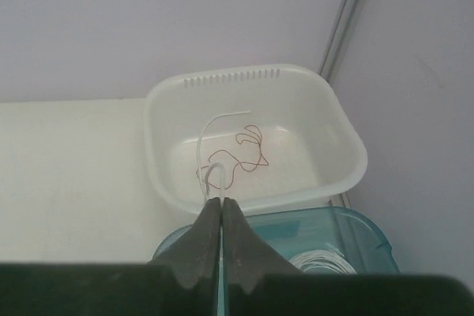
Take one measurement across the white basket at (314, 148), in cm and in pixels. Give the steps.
Physical span ~ 36.5 cm
Edges: (146, 152), (353, 128)
Span in pixels = sqrt((353 - 146)**2 + (152 - 128)**2) = 208 px
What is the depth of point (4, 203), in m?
0.659
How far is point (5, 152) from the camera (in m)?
0.726
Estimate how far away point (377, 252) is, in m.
0.565
